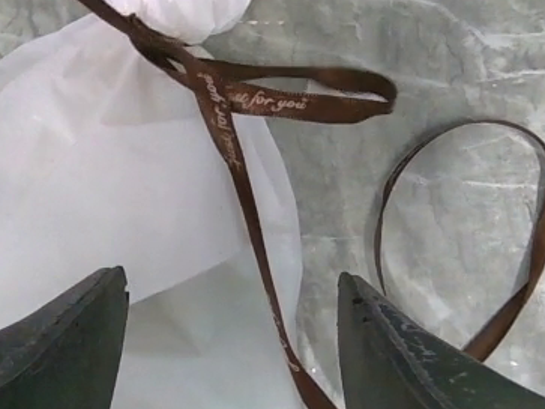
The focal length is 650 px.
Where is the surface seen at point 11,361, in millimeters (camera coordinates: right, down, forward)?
(-37, 22, 89)

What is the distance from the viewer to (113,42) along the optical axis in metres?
0.203

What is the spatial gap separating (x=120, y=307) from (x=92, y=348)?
26mm

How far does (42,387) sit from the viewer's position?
9.1 centimetres

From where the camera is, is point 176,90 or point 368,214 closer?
point 176,90

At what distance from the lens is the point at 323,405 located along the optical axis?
262 mm

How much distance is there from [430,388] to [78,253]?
0.126 meters

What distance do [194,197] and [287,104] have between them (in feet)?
0.238

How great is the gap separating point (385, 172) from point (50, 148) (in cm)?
12.7

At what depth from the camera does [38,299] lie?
183mm

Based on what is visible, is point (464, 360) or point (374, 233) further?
point (374, 233)

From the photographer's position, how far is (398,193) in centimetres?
25.3

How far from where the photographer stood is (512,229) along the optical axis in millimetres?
251

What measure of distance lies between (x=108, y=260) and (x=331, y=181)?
4.05 inches

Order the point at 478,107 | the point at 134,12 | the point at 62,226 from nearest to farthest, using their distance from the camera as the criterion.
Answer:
the point at 62,226 → the point at 134,12 → the point at 478,107

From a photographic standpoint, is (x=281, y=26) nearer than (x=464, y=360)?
No

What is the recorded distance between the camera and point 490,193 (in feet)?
0.822

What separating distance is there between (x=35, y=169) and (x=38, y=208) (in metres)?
0.011

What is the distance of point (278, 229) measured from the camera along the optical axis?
219mm

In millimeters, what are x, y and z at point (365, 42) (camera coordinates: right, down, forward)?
(35, -62, 249)

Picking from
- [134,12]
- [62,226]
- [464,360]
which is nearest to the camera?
[464,360]

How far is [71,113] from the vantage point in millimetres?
187

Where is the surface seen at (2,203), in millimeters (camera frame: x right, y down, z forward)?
(-78, 0, 185)
